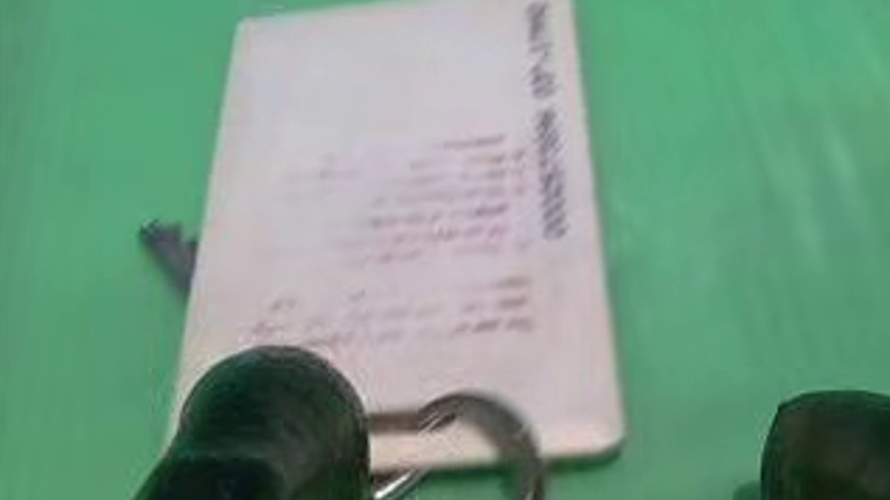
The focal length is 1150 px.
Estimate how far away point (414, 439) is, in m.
0.129
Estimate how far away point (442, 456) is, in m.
0.128
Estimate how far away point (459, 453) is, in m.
0.128
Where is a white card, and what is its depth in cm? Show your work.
Location: (402, 217)
Edge pixels: (197, 264), (595, 215)
Size in the image = √((595 − 197)² + (264 − 215)²) = 401 px
Physical size ≈ 5.3 cm
Distance from the camera = focal length × physical size / size in the image = 1150 × 5.3 / 401 = 15.2 cm
